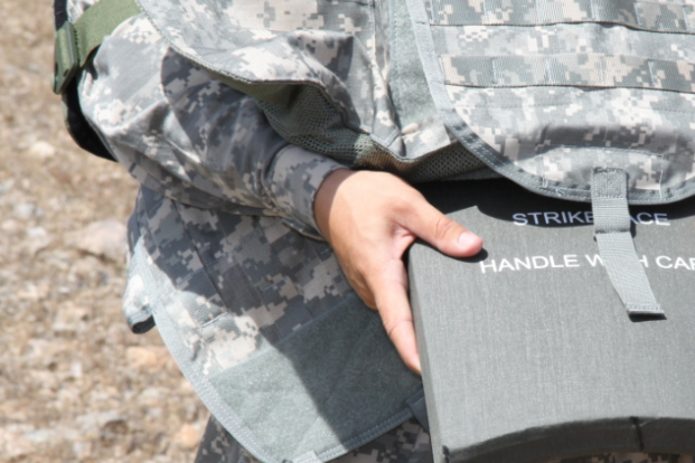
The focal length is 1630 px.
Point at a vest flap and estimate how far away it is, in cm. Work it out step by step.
Location: (268, 333)
Edge pixels: (138, 207), (376, 436)
Size in the image = √((376 - 138)² + (436 - 207)²) = 330 px
Physical size ≈ 24.4 cm
Distance from the camera = focal length × physical size / size in the image = 1630 × 24.4 / 330 = 120.5 cm
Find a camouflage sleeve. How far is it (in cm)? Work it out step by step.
Location: (188, 123)
Edge pixels: (68, 7), (316, 232)
Size in the image = √((316 - 68)² + (232 - 7)²) = 335 px
Physical size ≈ 23.3 cm
Distance from the camera = focal length × physical size / size in the image = 1630 × 23.3 / 335 = 113.4 cm
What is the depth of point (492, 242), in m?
1.09
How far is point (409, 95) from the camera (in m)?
1.11
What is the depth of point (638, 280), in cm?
107.2
